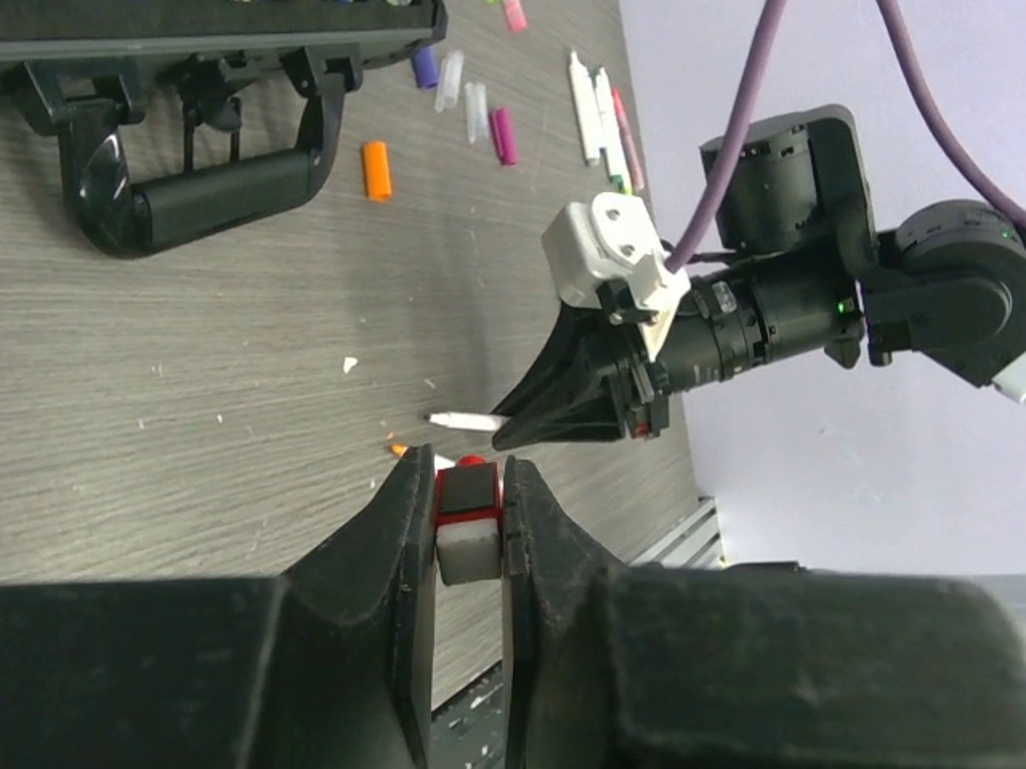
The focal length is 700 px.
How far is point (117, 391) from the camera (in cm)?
25.6
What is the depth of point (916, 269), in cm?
31.9
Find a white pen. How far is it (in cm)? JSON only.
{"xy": [579, 76], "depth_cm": 64.2}
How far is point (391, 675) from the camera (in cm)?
6.6
